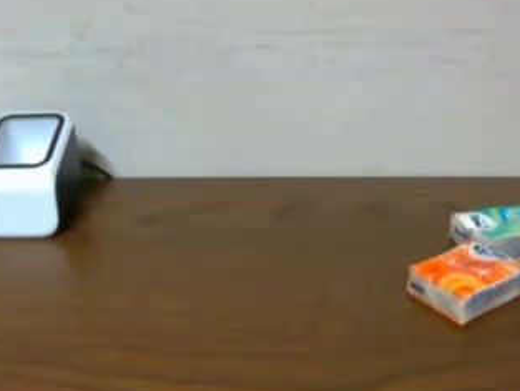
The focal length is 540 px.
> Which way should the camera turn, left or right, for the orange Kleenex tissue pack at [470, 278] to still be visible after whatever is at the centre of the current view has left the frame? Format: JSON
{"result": "right"}
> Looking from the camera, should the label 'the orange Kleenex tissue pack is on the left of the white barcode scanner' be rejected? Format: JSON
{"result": "yes"}
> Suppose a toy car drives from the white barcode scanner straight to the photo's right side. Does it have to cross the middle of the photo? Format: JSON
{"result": "yes"}
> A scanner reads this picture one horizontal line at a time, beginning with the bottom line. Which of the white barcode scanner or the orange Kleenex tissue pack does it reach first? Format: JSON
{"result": "the orange Kleenex tissue pack"}
